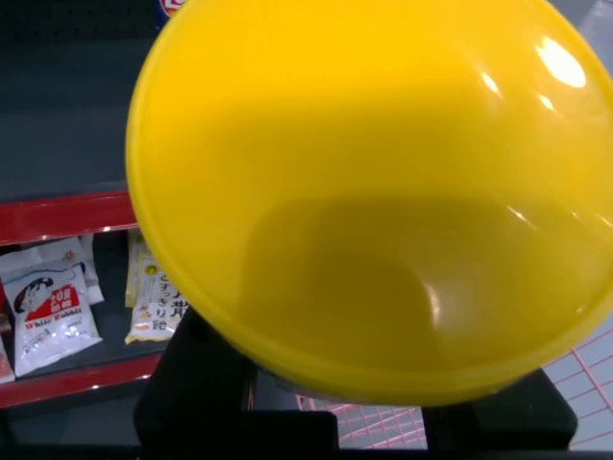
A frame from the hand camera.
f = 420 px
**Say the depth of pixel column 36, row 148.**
41.7cm

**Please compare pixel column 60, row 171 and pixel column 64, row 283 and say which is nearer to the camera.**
pixel column 60, row 171

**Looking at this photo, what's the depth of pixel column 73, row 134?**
43.4cm

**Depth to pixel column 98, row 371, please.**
68.9cm

